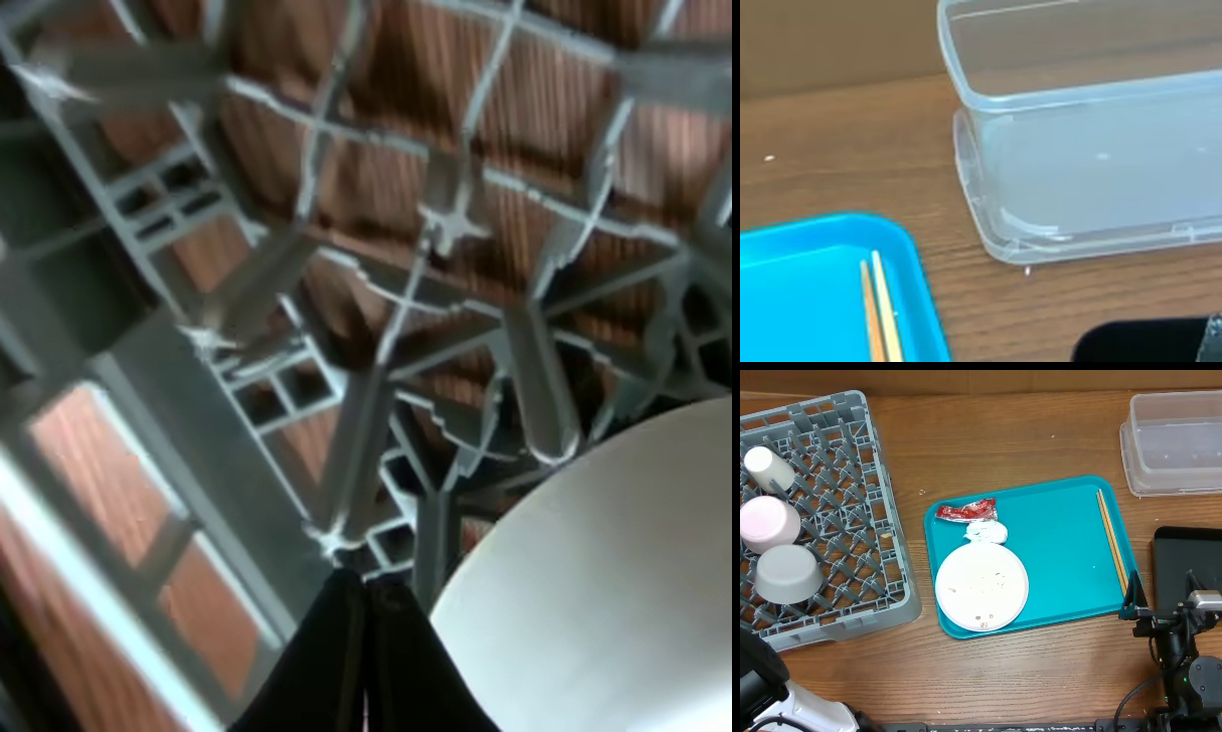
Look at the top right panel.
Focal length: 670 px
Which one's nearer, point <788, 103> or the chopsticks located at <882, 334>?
the chopsticks located at <882, 334>

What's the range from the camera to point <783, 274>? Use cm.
39.2 centimeters

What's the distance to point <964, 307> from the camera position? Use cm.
36.7 centimeters

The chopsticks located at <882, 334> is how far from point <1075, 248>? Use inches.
4.7 inches

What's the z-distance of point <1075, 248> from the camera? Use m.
0.393 meters

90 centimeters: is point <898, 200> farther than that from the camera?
no

